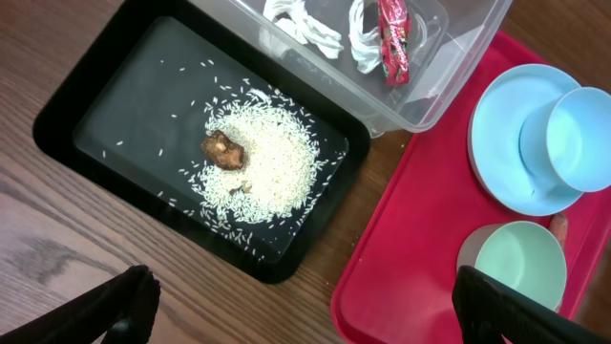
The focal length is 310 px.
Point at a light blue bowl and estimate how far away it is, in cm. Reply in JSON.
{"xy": [565, 138], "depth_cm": 39.3}
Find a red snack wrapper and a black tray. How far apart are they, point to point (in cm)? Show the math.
Red snack wrapper: at (395, 20), depth: about 32.6 cm
Black tray: at (126, 87), depth: about 31.2 cm
Difference in the image plane: about 28.7 cm
Depth difference = 32.6 - 31.2 = 1.4 cm
Straight-line distance = sqrt(difference in the image plane^2 + depth difference^2) = sqrt(28.7^2 + 1.4^2) = 28.7 cm
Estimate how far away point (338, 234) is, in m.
0.352
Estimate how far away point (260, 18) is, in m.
0.231
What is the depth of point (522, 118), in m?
0.387
